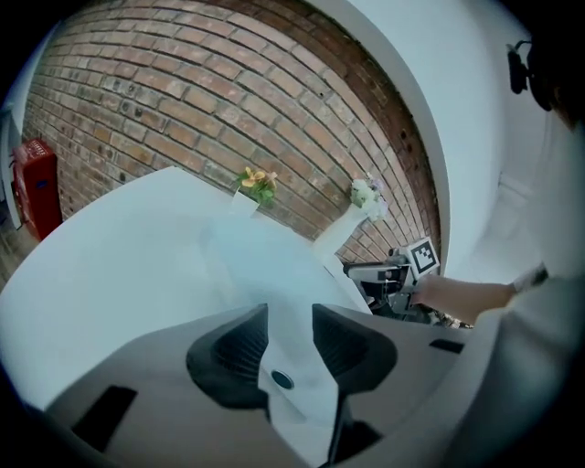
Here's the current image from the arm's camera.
Q: Given the spot at pixel x=193, y=140 and the spot at pixel x=365, y=258, return the one closer to the camera.
A: The spot at pixel x=193, y=140 is nearer.
Q: The spot at pixel x=340, y=281 is how far from the spot at pixel x=394, y=281?
A: I get 28.9 cm.
Q: Tell me the distance from the viewpoint to the spot at pixel x=340, y=281.
A: 51.2 cm or so.
Q: Give the depth of the spot at pixel x=193, y=255 relative to the camera.
A: Depth: 19.5 cm.
Q: What's the depth to the spot at pixel x=218, y=188?
A: The camera is 42.1 cm from the spot at pixel x=218, y=188.
Q: At what distance from the camera does the spot at pixel x=394, y=281 appear?
A: Maybe 23.7 cm.
Q: What is the true 3D distance from the spot at pixel x=193, y=255 to the spot at pixel x=218, y=188?
A: ~30.8 cm
